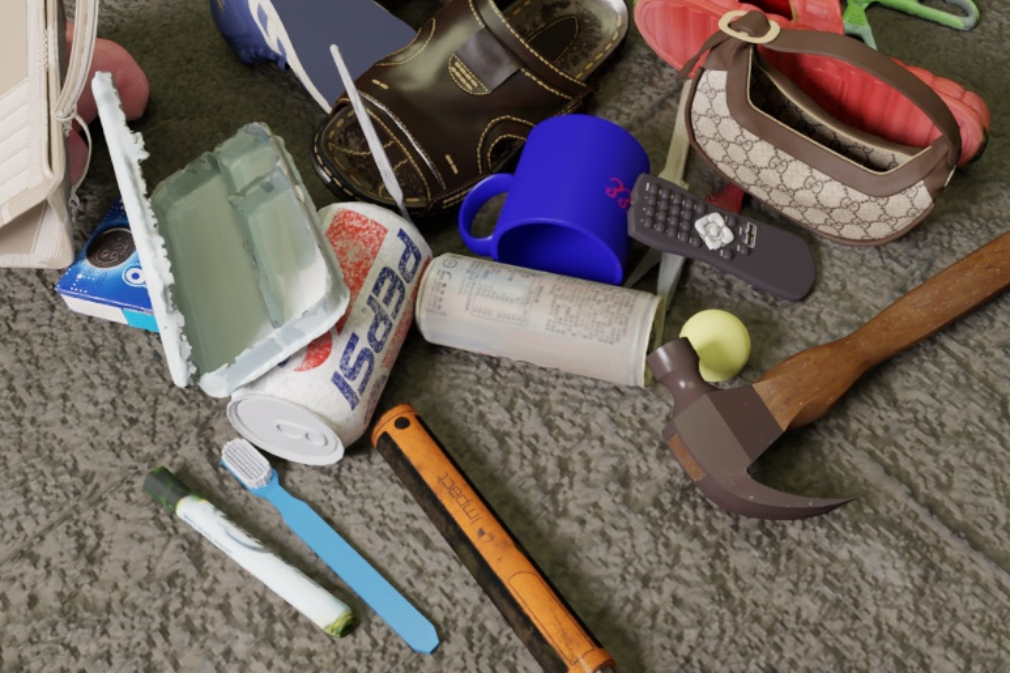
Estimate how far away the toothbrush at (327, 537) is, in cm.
62.6
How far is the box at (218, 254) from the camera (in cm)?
64.5
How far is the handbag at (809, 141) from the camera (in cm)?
70.1
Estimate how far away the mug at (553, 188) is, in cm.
72.4
